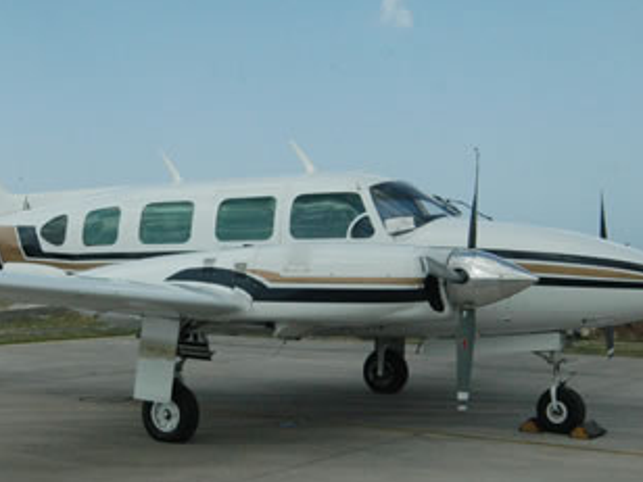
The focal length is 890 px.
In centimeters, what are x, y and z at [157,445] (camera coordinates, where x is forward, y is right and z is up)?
(904, -169, -212)

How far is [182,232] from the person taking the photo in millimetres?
10780

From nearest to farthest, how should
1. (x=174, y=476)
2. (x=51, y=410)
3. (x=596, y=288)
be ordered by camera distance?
(x=174, y=476) → (x=596, y=288) → (x=51, y=410)

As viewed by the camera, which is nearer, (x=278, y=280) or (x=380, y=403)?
(x=278, y=280)

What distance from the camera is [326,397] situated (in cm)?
1252

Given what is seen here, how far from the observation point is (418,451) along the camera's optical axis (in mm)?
8880

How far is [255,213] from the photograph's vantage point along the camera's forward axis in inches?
409

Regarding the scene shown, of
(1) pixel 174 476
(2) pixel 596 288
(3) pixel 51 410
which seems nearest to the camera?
(1) pixel 174 476

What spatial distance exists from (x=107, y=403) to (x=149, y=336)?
11.0 ft

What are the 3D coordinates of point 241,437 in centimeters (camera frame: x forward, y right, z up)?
(954, -87, -212)

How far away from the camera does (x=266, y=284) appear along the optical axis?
8.84m

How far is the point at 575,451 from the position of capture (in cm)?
903

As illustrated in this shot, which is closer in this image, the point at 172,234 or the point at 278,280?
the point at 278,280

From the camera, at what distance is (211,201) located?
35.3ft

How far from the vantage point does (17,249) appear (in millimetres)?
11857

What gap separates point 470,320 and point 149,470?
3401 mm

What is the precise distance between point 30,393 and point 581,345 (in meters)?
12.4

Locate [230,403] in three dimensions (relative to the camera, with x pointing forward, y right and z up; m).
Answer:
(11.90, -1.22, -2.19)

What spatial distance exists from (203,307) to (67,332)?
1518 cm

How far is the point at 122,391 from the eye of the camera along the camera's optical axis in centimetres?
1307

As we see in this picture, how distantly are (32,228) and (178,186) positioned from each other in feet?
7.32

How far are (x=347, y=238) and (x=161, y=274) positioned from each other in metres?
2.03

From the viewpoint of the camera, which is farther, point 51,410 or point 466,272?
point 51,410
